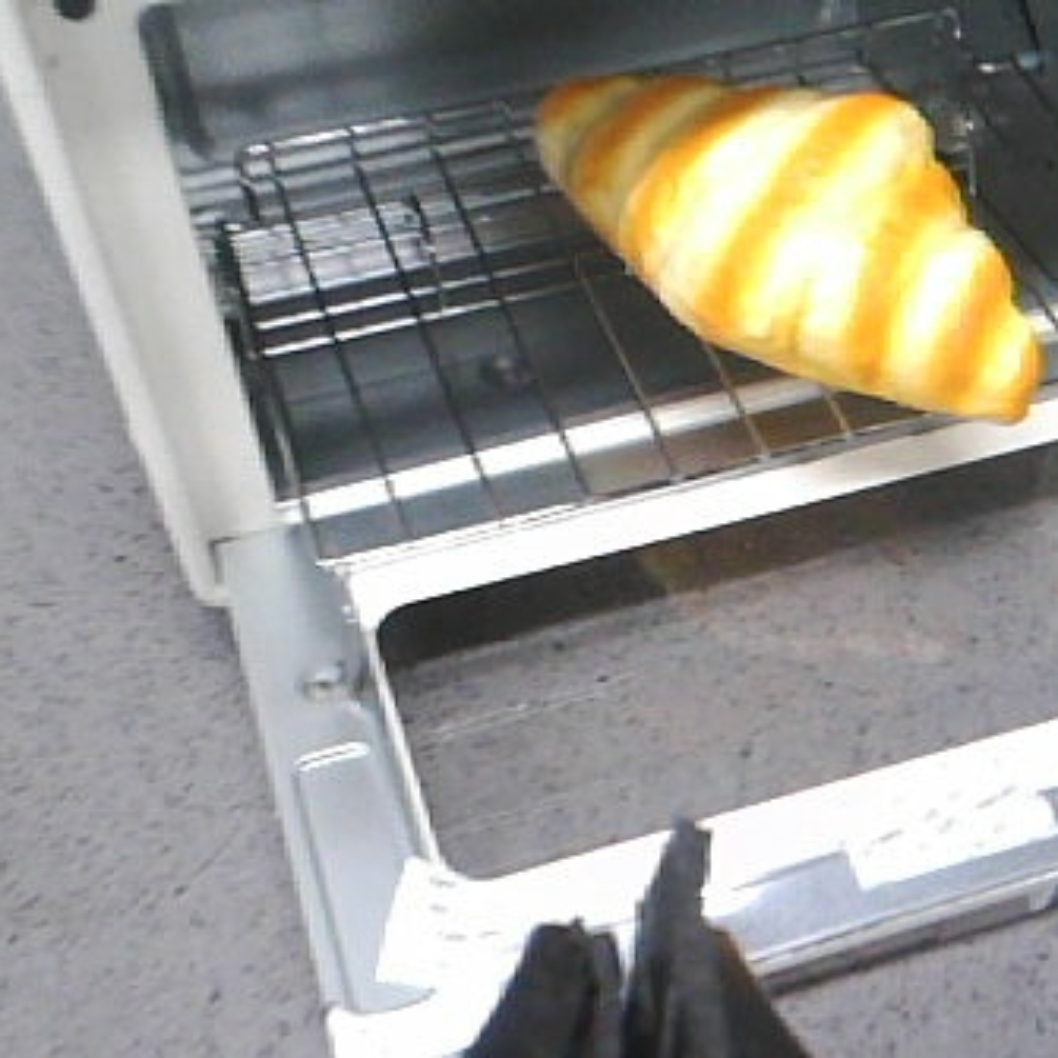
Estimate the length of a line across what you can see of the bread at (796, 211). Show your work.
Actual size ≈ 6.5 cm
Edge pixels: (759, 357), (826, 97)
Size in the image = √((826 − 759)² + (357 − 97)²) = 268 px
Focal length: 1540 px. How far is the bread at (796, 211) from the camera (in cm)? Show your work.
Distance from the camera = focal length × actual size / size in the image = 1540 × 6.5 / 268 = 37.4 cm
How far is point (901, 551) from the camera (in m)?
0.465
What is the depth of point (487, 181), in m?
0.507
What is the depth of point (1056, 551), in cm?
46.4
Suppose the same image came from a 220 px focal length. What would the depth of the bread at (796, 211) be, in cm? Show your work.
Distance from the camera = focal length × actual size / size in the image = 220 × 6.5 / 268 = 5.3 cm
